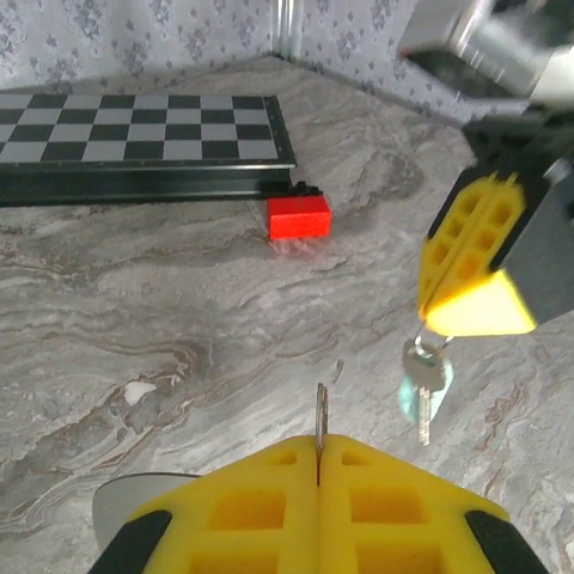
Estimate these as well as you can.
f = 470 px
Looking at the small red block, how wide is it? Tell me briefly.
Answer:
I'd estimate 41 mm.
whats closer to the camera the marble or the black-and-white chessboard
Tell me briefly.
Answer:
Looks like the marble.
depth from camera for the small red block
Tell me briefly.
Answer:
About 455 mm from the camera.
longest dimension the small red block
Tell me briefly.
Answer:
My estimate is 61 mm.
